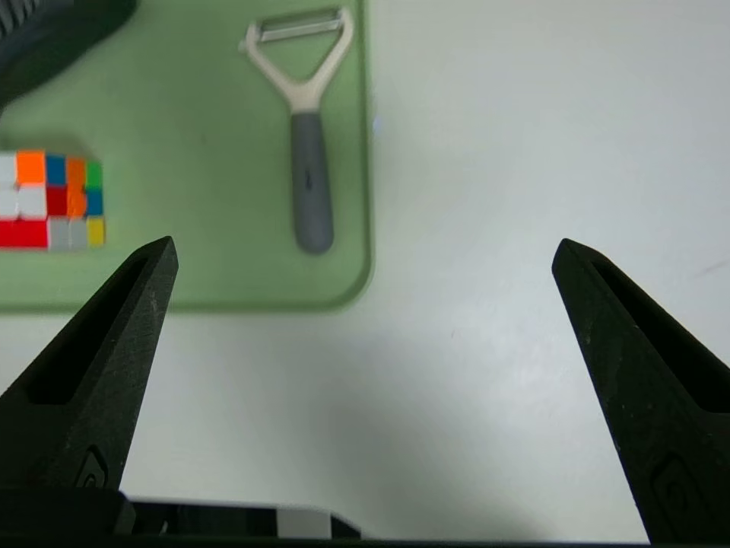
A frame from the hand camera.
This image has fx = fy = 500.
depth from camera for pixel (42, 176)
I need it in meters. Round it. 0.26 m.
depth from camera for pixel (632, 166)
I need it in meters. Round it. 0.30 m.
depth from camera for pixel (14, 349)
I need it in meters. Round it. 0.34 m.
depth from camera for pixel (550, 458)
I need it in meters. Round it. 0.33 m.
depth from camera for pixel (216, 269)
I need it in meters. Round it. 0.32 m.
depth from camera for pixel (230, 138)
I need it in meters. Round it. 0.31 m.
